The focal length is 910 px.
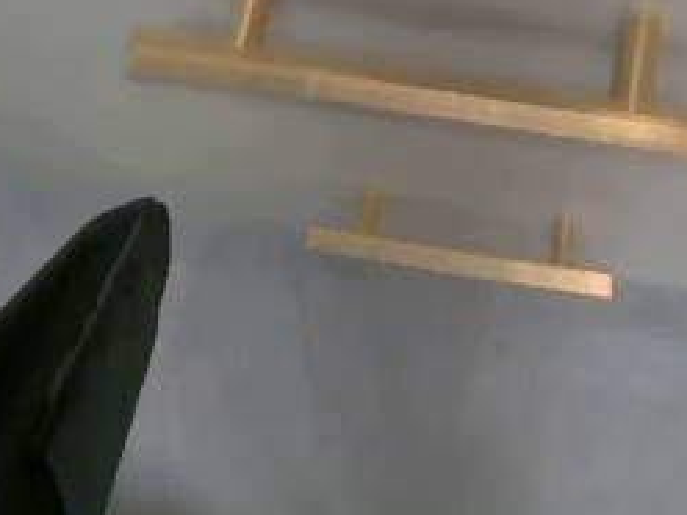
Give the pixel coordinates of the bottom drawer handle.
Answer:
[458,261]

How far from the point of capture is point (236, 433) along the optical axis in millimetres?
587

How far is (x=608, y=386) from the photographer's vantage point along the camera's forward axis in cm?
54.8

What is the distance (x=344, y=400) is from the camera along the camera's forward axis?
577 mm

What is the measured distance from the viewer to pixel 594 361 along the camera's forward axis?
1.809ft

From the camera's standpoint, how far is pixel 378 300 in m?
0.583

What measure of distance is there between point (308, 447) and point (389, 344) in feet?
0.267

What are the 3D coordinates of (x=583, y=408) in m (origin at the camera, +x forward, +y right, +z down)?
(0.549, 0.149, 0.094)

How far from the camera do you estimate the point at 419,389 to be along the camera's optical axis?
56.9 centimetres

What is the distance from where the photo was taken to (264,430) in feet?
1.914

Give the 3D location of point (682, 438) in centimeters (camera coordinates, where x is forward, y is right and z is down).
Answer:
(53.8, 20.9, 11.2)

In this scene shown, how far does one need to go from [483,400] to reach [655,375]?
108 mm

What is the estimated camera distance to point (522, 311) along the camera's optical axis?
56.5 cm
